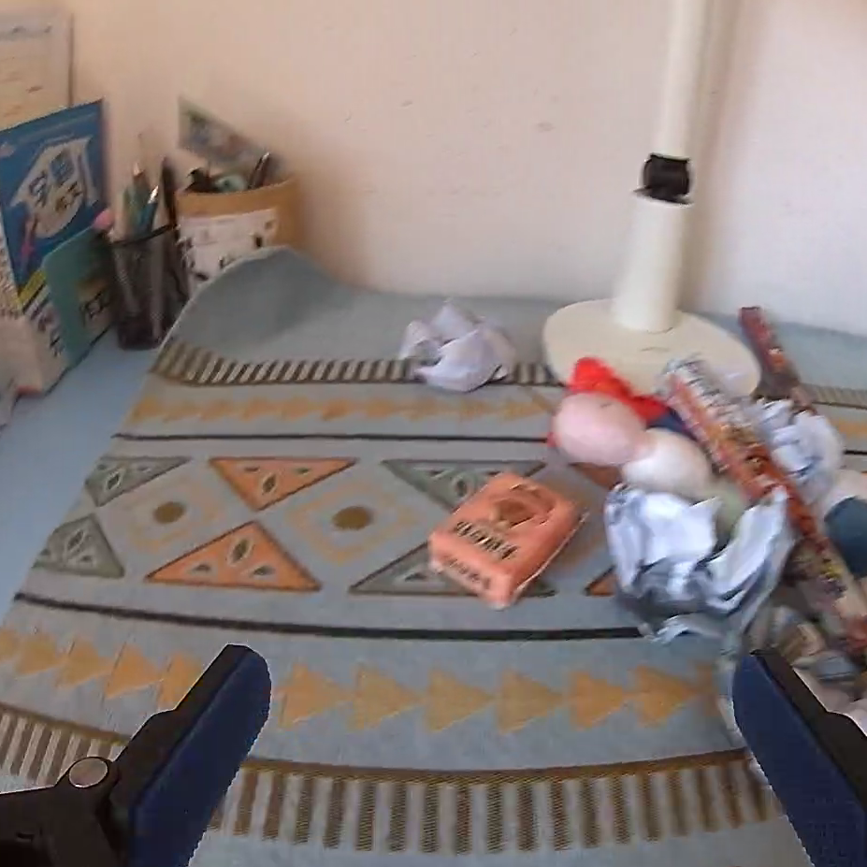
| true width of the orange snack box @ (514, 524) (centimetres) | 5.9 |
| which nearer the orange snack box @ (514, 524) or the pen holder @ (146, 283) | orange snack box |
